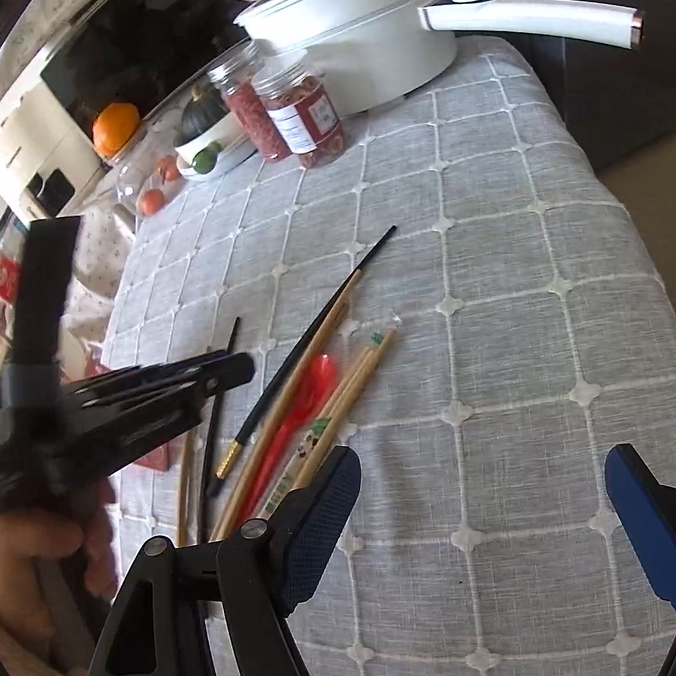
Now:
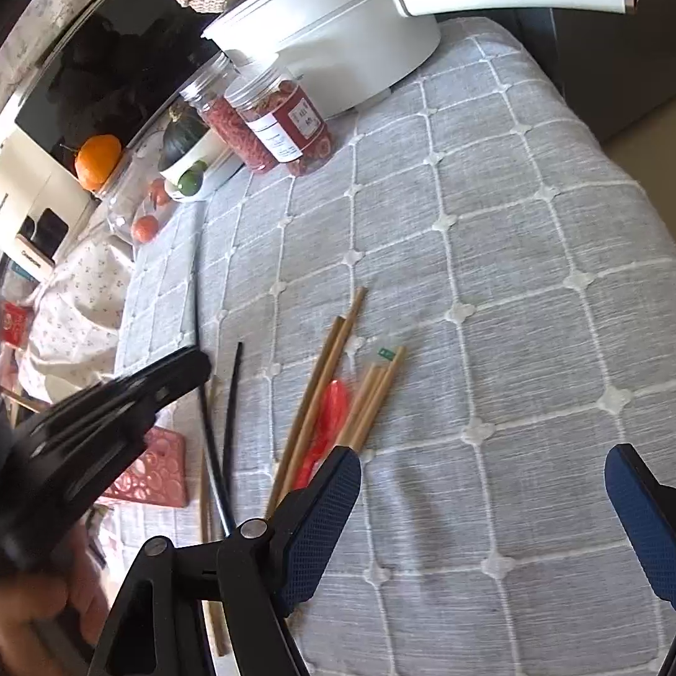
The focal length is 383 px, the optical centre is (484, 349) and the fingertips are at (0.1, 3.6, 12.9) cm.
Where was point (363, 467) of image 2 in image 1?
[350, 444]
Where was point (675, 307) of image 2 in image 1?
[647, 317]
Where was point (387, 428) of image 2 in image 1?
[372, 405]
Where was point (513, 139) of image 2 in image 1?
[514, 156]
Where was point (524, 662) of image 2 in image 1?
[486, 637]
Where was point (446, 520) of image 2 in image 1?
[421, 493]
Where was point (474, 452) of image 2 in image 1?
[452, 431]
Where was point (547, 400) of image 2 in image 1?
[522, 389]
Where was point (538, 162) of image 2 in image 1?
[534, 178]
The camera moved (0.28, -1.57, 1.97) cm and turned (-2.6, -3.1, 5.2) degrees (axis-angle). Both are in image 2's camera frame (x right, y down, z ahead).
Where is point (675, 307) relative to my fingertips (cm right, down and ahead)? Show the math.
In image 1: (647, 317)
Lens distortion: significant, but it mostly cancels in the depth
Without the rotation = (647, 317) rotated by (2.6, 3.1, -5.2) degrees = (669, 282)
Disparity in y = 282 - 307 = -25 px
Pixels from centre = 282 - 349 = -67 px
Depth = (focal length * move down - pixels from centre * move ahead) / disparity = (383 * (-1.57) - (-67) * 1.97) / (-25) = (-601.31 - (-131.99)) / (-25) = -469.32 / (-25) = 18.8 cm
Right of the camera: about 10.3 cm
Down from the camera: about -2.2 cm
Offset = (right, down, depth) - fingertips = (10.3, -2.2, 18.8) - (0.1, 3.6, 12.9) = (10.2, -5.8, 5.9) cm
Between the fingers? no
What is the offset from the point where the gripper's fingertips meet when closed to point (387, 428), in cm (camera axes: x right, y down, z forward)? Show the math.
In image 1: (372, 405)
Lens distortion: small
Without the rotation = (372, 405) rotated by (2.6, 3.1, -5.2) degrees = (399, 395)
Disparity in y = 395 - 428 = -33 px
Pixels from centre = 395 - 349 = 46 px
Depth = (focal length * move down - pixels from centre * move ahead) / disparity = (383 * (-1.57) - 46 * 1.97) / (-33) = (-601.31 - 90.62) / (-33) = -691.93 / (-33) = 21.0 cm
Right of the camera: about -5.5 cm
Down from the camera: about 4.5 cm
Offset = (right, down, depth) - fingertips = (-5.5, 4.5, 21.0) - (0.1, 3.6, 12.9) = (-5.6, 0.9, 8.1) cm
Between the fingers? no
